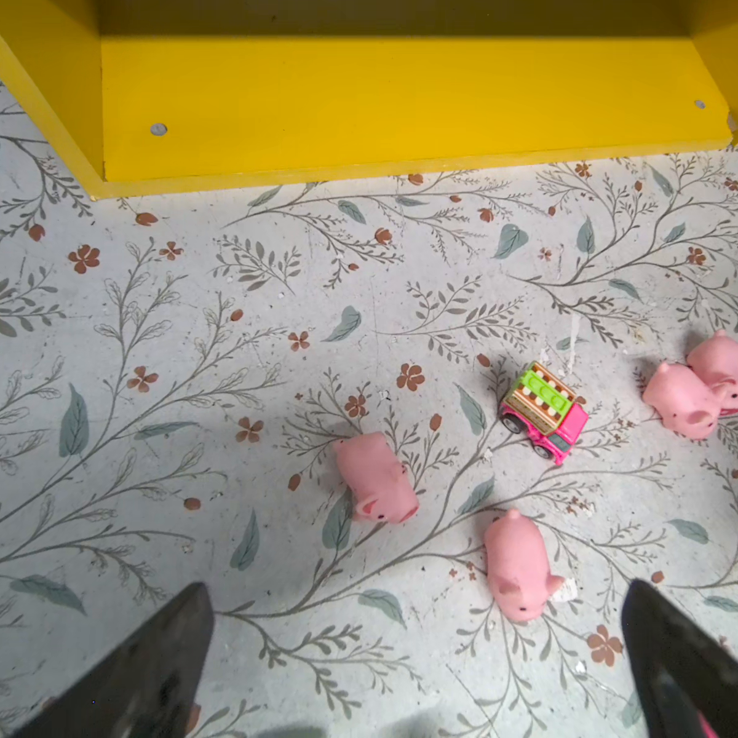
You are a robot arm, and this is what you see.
[INFO] camera-to-pink pig distance (mm): 199
[INFO] true width of the pink pig (mm): 33
